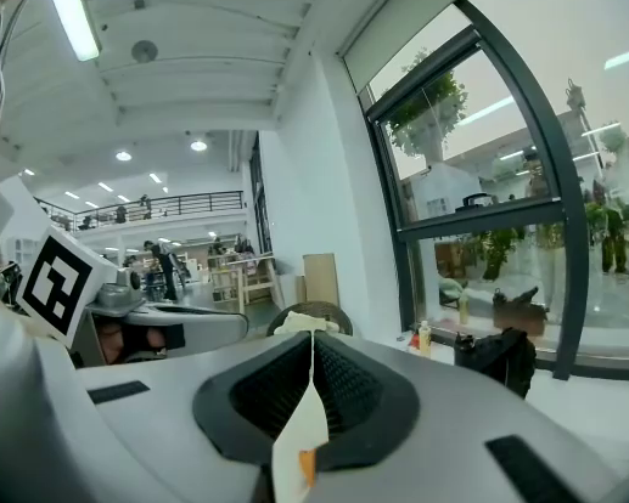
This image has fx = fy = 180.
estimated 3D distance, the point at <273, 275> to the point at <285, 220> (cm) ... 72.2
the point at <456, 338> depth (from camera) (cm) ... 62.3
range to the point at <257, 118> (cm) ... 182.1
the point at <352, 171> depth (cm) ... 101.1
